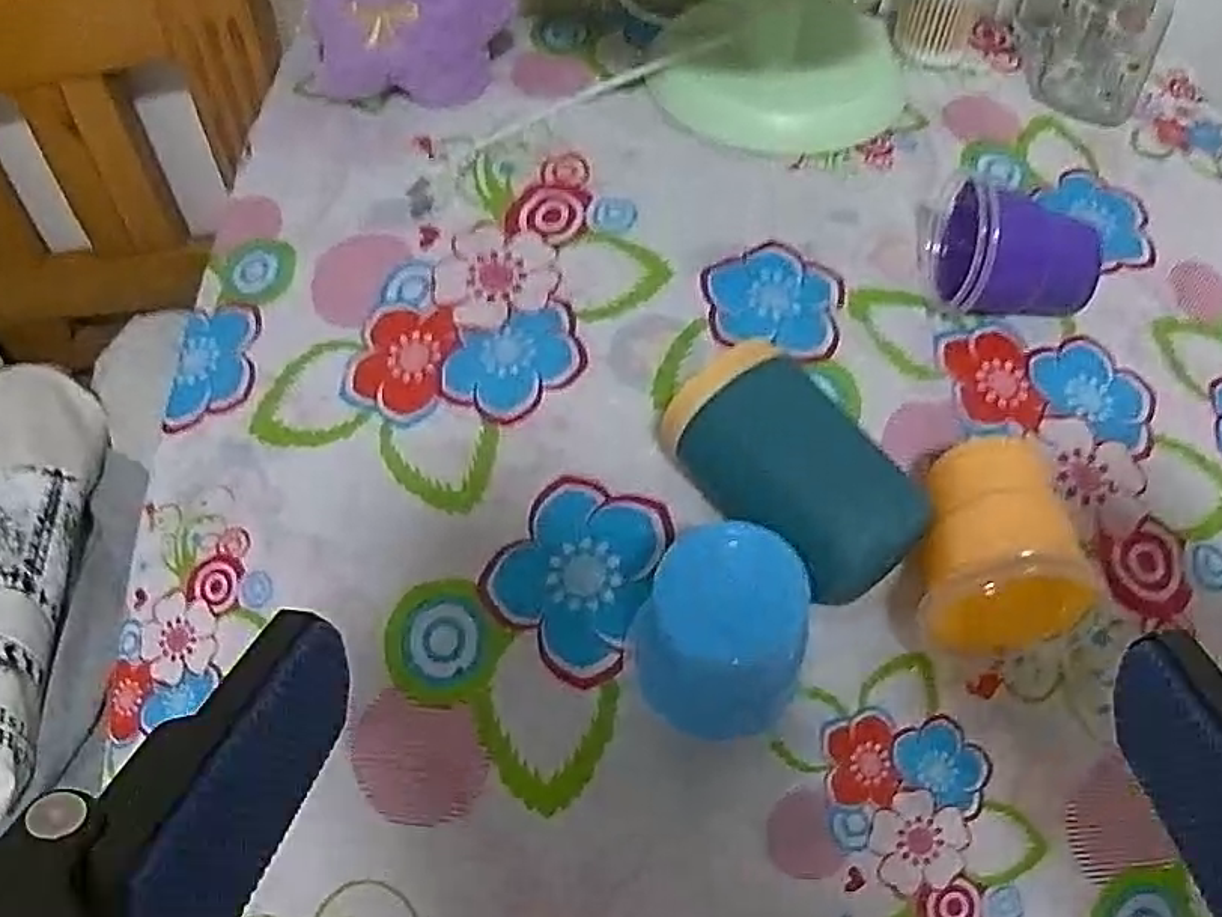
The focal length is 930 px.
Is the light blue cup at <721, 649> supposed to come closer to the camera or go farther from the camera to get to the small container at <939, 6>?
farther
So in this shot, is the purple cup at <1015, 247> right or left of the light blue cup at <721, 649>?
right
Keeping the light blue cup at <721, 649> where it is, which way must the orange cup at <1004, 544> be moved to reach it, right or left?
left
